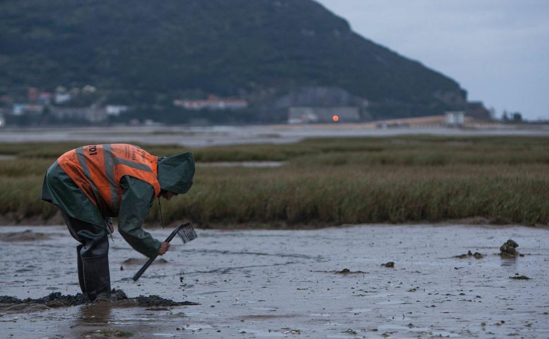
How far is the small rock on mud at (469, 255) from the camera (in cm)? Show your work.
Edges: (454, 256), (484, 256)
Real size ~ 35.7 cm
Size in pixels = 484 - 454 = 30 px
Focal length ~ 1570 px
Depth = focal length * real size / size in pixels = 1570 * 35.7 / 30 = 1868.3 cm
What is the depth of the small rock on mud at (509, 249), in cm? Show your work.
Edges: (499, 253), (519, 253)
Real size ~ 24.1 cm
Size in pixels = 519 - 499 = 20 px
Depth = focal length * real size / size in pixels = 1570 * 24.1 / 20 = 1891.8 cm
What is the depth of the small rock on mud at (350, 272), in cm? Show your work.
Edges: (334, 273), (366, 272)
Real size ~ 34.7 cm
Size in pixels = sqrt((366 - 334)**2 + (273 - 272)**2) = 32 px
Depth = focal length * real size / size in pixels = 1570 * 34.7 / 32 = 1702.5 cm
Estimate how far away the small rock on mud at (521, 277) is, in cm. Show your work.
Edges: (509, 277), (531, 278)
Real size ~ 21.9 cm
Size in pixels = sqrt((531 - 509)**2 + (278 - 277)**2) = 22 px
Depth = focal length * real size / size in pixels = 1570 * 21.9 / 22 = 1562.9 cm
